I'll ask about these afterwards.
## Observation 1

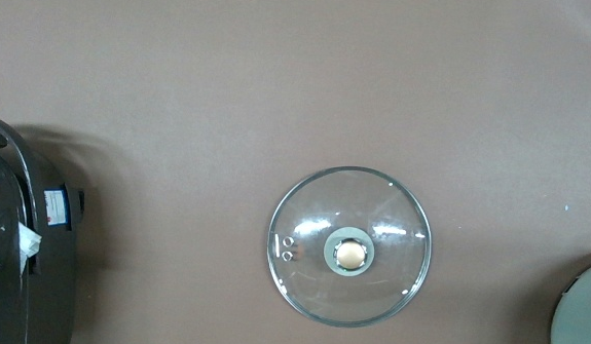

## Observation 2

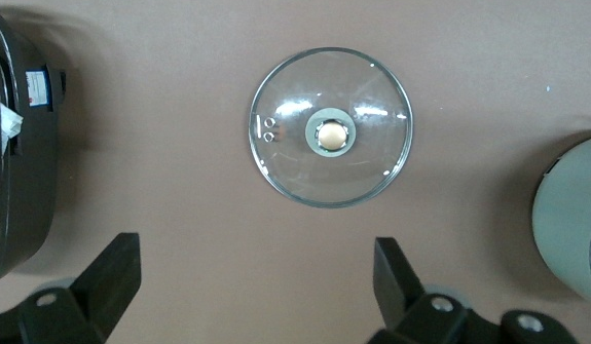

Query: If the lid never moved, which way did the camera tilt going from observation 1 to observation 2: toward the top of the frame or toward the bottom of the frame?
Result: Toward the bottom of the frame.
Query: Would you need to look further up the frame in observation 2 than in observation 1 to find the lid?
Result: Yes.
